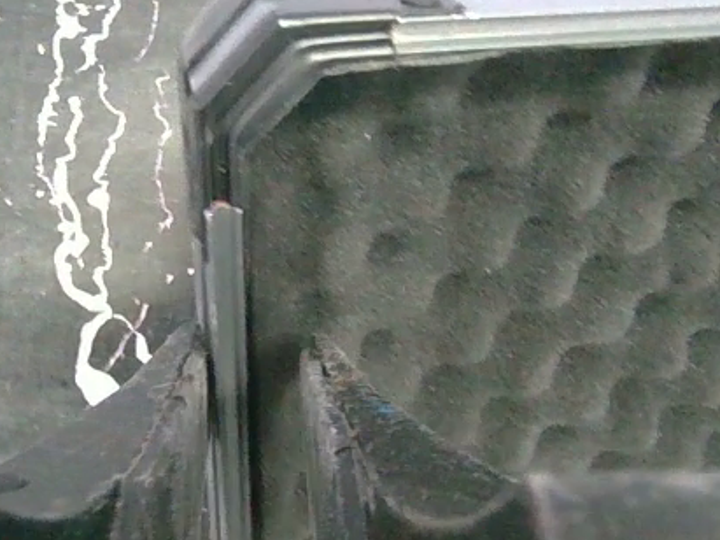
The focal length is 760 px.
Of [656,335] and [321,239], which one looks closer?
[321,239]

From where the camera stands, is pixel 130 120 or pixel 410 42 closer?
pixel 410 42

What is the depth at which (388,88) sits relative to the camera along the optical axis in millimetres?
121

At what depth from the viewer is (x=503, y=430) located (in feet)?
0.59

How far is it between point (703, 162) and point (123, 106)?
20.4 cm

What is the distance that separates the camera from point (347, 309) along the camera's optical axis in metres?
0.15

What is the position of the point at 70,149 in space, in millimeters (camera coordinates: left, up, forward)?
(108, 45, 270)

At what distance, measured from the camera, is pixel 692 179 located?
15.2cm

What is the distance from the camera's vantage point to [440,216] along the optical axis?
14.1 centimetres

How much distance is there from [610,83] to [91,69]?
20.9 centimetres

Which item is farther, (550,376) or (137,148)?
(137,148)

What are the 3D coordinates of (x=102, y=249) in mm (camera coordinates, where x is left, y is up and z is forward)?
(95, 7, 268)

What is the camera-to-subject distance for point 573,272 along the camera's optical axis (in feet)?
0.52

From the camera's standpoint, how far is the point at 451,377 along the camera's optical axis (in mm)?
167

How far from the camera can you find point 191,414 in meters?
0.10

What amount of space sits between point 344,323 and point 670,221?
2.67 inches

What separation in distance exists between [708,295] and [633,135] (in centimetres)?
5.2

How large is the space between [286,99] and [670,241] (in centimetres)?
9.5

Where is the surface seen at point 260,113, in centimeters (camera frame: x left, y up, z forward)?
(1.4, 2.1, 10.1)

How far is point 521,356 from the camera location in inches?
6.64

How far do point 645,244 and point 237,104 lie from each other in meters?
0.10

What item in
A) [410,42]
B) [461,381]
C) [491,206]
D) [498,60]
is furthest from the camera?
[461,381]

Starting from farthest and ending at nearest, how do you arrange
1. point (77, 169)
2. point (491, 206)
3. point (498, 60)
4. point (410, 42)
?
point (77, 169)
point (491, 206)
point (498, 60)
point (410, 42)
